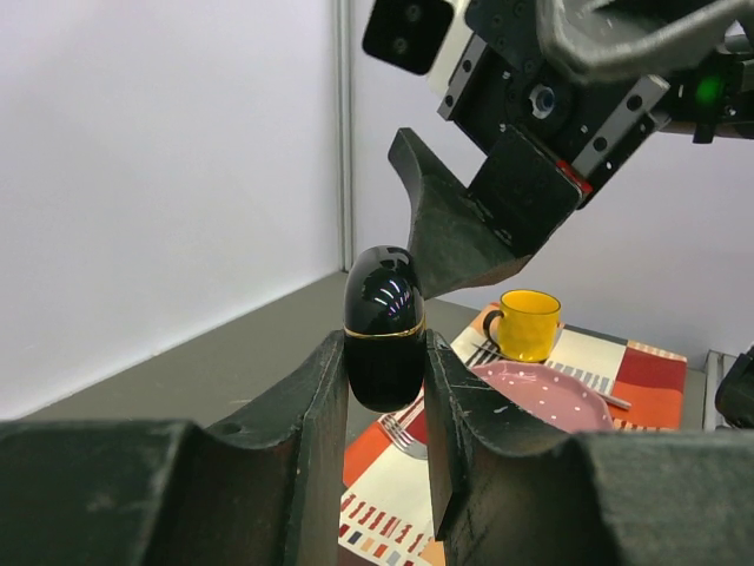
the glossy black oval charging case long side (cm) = 4.7
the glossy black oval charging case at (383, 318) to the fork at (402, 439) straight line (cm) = 45.0
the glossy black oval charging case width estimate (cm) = 2.2
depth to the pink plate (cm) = 60.4
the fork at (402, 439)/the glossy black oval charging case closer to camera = glossy black oval charging case
